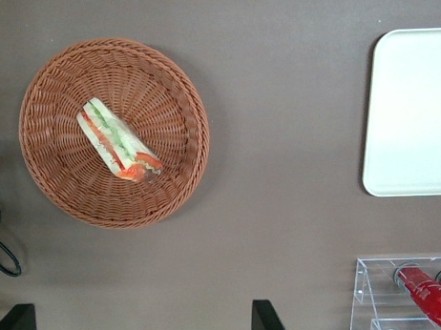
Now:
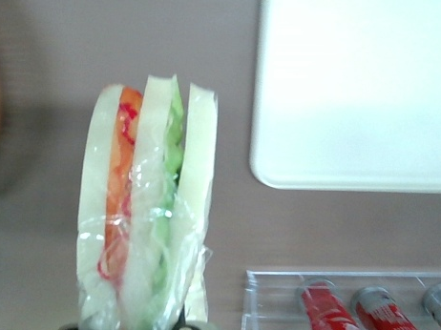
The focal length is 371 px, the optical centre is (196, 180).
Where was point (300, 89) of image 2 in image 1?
[393, 129]
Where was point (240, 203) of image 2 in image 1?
[352, 209]
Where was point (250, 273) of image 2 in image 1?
[360, 260]
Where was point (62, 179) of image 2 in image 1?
[231, 198]
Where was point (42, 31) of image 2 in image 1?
[227, 104]
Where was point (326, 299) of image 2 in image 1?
[420, 275]
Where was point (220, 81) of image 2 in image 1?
[339, 128]
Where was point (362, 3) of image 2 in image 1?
[432, 74]
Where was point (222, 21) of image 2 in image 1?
[342, 90]
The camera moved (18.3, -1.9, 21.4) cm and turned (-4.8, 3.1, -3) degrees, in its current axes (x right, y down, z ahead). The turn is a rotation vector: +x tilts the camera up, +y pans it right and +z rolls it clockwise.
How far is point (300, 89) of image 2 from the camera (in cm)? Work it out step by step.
Match in image 1: (393, 129)
Lens distortion: small
With the camera's turn undone = (393, 129) rotated by (4.8, -3.1, 3) degrees = (374, 109)
Shift in x = 374 - 300 = 74 px
Pixels from centre = 374 - 196 = 178 px
Depth = (focal length * move right - pixels from centre * move ahead) / shift = (371 * 18.3 - 178 * 21.4) / 74 = (6789.3 - 3809.2) / 74 = 2980.1 / 74 = 40.3 cm
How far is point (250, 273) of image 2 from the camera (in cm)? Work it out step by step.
Match in image 1: (360, 260)
Lens distortion: small
With the camera's turn undone = (360, 260) rotated by (4.8, -3.1, 3) degrees = (331, 234)
Shift in x = 331 - 250 = 81 px
Pixels from centre = 331 - 196 = 135 px
Depth = (focal length * move right - pixels from centre * move ahead) / shift = (371 * 18.3 - 135 * 21.4) / 81 = (6789.3 - 2889) / 81 = 3900.3 / 81 = 48.2 cm
